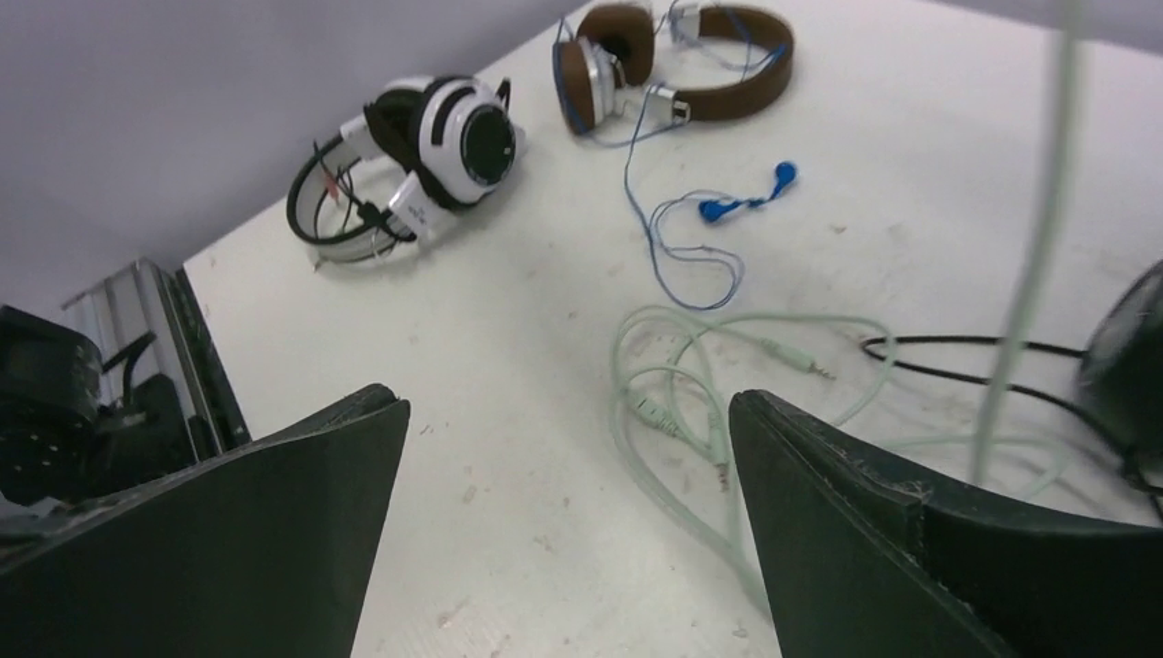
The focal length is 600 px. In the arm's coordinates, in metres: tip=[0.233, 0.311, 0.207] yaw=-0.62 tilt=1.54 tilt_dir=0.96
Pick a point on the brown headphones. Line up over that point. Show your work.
Brown headphones: pixel (604, 62)
Spot straight below the gripper: (667, 600)
Error right in the picture ≈ -0.007 m
Error up in the picture ≈ 0.426 m
Picture right, in the arm's axes = (cos(yaw), sin(yaw)) = (cos(-0.62), sin(-0.62)) = (0.814, -0.581)
Picture up, in the arm's axes = (-sin(yaw), cos(yaw)) = (0.581, 0.814)
Move = error right × picture right + error up × picture up = -0.007 × (0.814, -0.581) + 0.426 × (0.581, 0.814) = (0.242, 0.351) m
Goal = tip + move = (0.233, 0.311) + (0.242, 0.351) = (0.475, 0.662) m
Length of the move = √(0.242² + 0.351²) = 0.426 m
Already lined up (within 0.02 m)? 0.426 ≥ 0.02, so no
